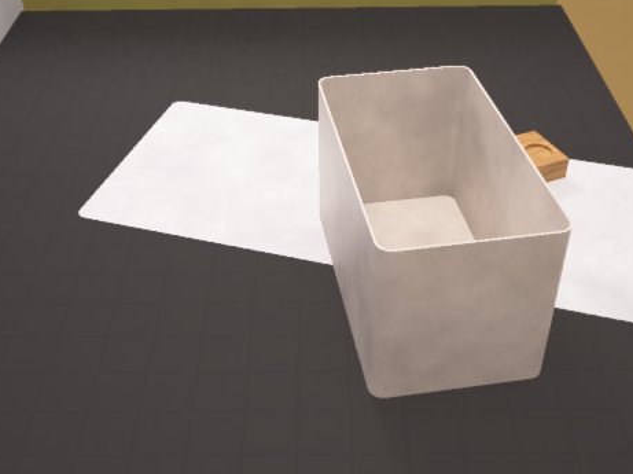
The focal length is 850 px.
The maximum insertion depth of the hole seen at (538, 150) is 4 mm.
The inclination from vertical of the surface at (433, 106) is 0°.
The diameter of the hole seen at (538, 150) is 30 mm.
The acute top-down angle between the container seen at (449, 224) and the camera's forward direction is 9°.
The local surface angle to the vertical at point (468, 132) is 0°.
